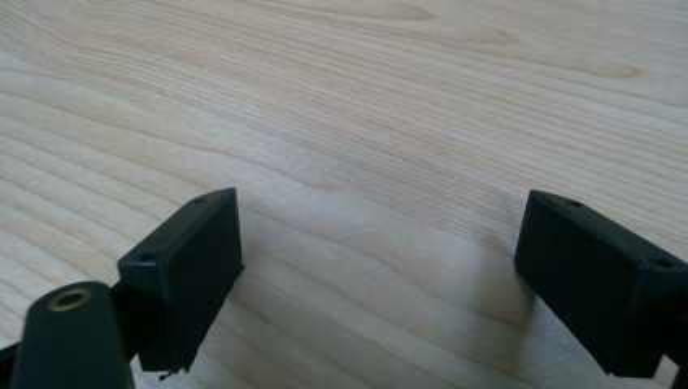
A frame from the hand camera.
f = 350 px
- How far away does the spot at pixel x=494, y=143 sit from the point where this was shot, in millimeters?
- The spot at pixel x=494, y=143 sits about 121 mm away.
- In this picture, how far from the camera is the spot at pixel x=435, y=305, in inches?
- I'd say 3.8 in.
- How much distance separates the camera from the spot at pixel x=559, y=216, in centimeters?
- It's about 7.5 cm away.
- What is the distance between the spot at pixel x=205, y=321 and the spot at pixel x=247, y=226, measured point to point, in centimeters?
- Roughly 4.1 cm in a straight line.
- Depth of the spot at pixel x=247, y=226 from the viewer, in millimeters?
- Roughly 107 mm.
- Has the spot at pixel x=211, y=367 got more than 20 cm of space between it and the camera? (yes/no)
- no
